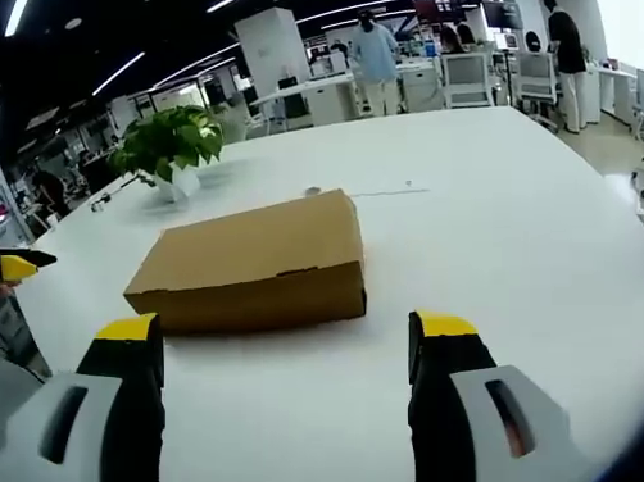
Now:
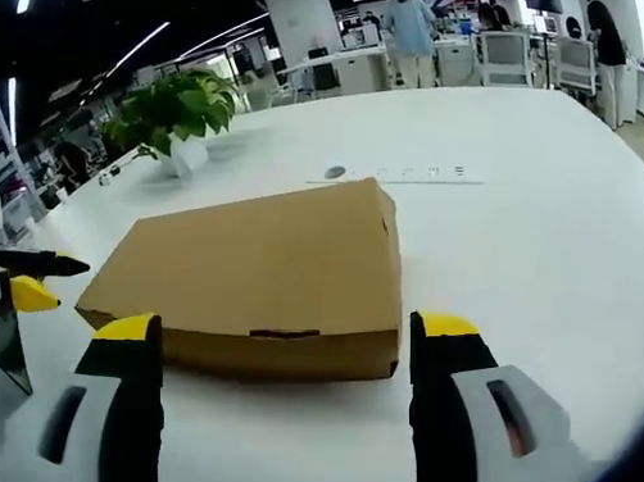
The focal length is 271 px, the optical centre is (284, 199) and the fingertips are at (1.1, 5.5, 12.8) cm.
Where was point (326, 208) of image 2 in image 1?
[304, 212]
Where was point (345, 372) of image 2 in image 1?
[328, 314]
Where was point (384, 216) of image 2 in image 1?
[351, 211]
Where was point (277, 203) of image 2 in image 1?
[266, 212]
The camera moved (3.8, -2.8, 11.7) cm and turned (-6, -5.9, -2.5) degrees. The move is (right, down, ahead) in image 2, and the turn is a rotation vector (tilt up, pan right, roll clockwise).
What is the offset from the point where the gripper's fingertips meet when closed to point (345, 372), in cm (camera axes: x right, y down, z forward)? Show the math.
In image 1: (328, 314)
Lens distortion: too large to triangulate
Estimated depth ≈ 15.7 cm
Right of the camera ≈ 4.3 cm
Down from the camera ≈ 12.0 cm
Offset = (right, down, depth) - fingertips = (4.3, 12.0, 15.7) - (1.1, 5.5, 12.8) = (3.2, 6.5, 2.9) cm
If I closed now, would that point be between the fingertips? no
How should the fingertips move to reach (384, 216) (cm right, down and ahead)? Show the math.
In image 1: (351, 211)
Lens distortion: small
Corrected for the turn = (351, 211) rotated by (6, 5.9, 2.5) degrees = (382, 186)
Shift in y = 186 - 216 = -30 px
Pixels from centre = 186 - 199 = -13 px
Depth = (focal length * move down - pixels from centre * move ahead) / shift = (271 * (-2.8) - (-13) * 11.7) / (-30) = (-758.8 - (-152.1)) / (-30) = -606.7 / (-30) = 20.2 cm
Right of the camera ≈ 7.8 cm
Down from the camera ≈ 1.3 cm
Offset = (right, down, depth) - fingertips = (7.8, 1.3, 20.2) - (1.1, 5.5, 12.8) = (6.7, -4.2, 7.4) cm
If I closed now, would that point be between the fingertips? no
